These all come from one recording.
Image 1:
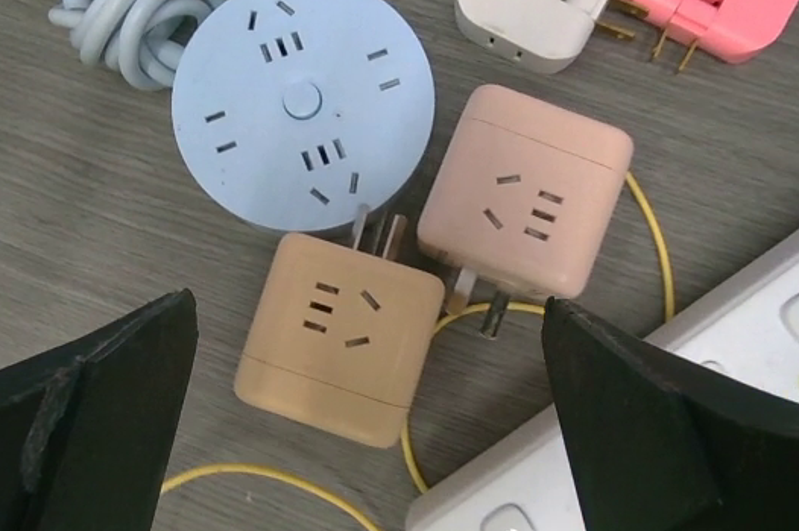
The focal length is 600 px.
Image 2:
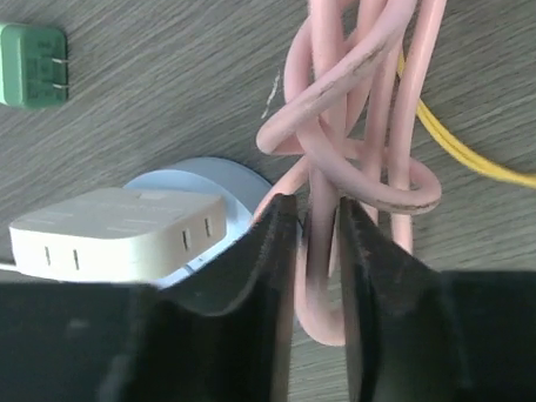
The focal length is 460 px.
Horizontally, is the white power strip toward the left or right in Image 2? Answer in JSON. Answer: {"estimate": "left"}
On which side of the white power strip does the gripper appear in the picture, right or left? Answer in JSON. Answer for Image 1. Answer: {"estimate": "left"}
